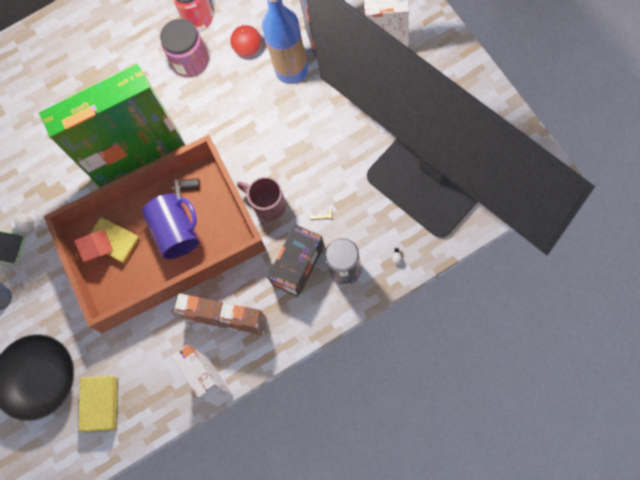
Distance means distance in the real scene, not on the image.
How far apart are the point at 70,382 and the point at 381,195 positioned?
28.92 inches

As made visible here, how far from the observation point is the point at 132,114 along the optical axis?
1.502 m

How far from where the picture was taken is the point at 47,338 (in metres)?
1.610

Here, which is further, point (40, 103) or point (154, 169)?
point (40, 103)

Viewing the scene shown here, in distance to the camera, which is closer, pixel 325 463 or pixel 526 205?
pixel 526 205

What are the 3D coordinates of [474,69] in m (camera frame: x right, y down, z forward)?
(0.336, -0.371, 1.742)

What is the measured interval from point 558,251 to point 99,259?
54.31 inches

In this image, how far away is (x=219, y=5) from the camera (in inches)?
72.60

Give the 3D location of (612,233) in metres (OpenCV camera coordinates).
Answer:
(0.878, -0.020, 2.404)

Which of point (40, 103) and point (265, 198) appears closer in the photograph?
point (265, 198)

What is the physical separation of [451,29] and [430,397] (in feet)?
3.498

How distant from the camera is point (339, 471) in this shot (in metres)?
2.274

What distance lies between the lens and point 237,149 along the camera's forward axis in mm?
1736

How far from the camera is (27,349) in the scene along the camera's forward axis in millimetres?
1628

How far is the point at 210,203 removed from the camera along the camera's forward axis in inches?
67.00

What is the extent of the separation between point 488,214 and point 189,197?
2.063ft

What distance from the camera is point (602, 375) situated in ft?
7.507
